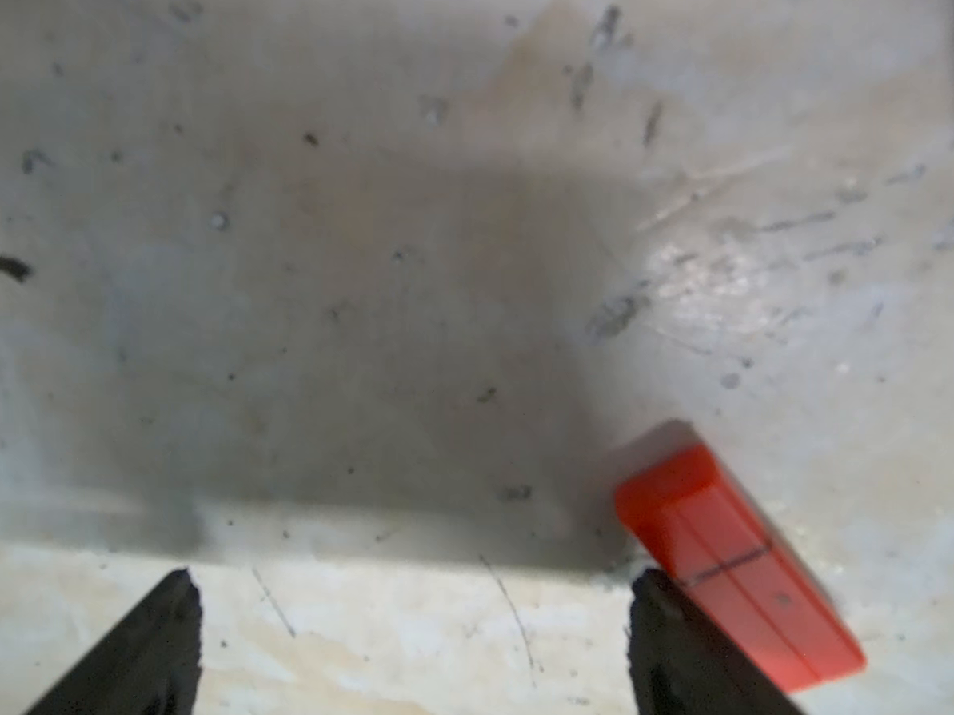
Question: how much left or right till im lined up with the red drive near (681, 506)
(Unit: inches)
Answer: Right by 1.5 in

Question: How far above or below the gripper's pointing line does the red drive near (681, 506) sit in the in-hand camera? (Unit: inches)
Answer: Up by 0.8 in

Question: Can you tell how far the red drive near (681, 506) is from the camera? (Unit: inches)
Answer: 3.3 in

